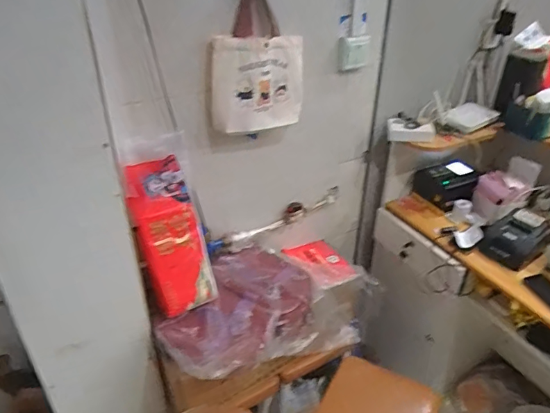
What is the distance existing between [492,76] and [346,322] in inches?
38.37

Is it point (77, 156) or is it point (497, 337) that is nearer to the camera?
point (77, 156)

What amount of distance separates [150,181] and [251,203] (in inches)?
13.39

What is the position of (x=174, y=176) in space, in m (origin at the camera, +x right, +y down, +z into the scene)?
(-0.234, -0.070, 1.066)

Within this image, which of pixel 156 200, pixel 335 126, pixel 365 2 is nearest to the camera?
pixel 156 200

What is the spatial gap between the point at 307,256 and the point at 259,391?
43.2cm

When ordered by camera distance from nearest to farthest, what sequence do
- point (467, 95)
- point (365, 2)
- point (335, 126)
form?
point (365, 2), point (335, 126), point (467, 95)

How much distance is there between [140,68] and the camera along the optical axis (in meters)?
0.981

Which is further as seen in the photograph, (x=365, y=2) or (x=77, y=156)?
(x=365, y=2)

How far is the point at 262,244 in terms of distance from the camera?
1.382m

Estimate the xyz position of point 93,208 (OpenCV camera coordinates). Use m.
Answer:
(-0.359, 0.005, 0.911)

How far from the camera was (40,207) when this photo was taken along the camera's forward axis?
890 mm

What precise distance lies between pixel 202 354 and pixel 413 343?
89.0cm

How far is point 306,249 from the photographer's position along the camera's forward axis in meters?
1.504

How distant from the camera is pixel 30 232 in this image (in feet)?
3.034

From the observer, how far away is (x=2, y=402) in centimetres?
112.2

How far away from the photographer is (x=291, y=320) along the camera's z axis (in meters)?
1.177

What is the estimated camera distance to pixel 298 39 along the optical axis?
3.590 feet

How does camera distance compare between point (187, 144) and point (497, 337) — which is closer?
point (187, 144)

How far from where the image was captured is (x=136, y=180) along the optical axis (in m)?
1.049

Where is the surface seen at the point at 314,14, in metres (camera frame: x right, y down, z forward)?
(0.098, -0.466, 1.096)

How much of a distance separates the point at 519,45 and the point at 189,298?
55.52 inches

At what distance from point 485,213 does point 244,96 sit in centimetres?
84.6
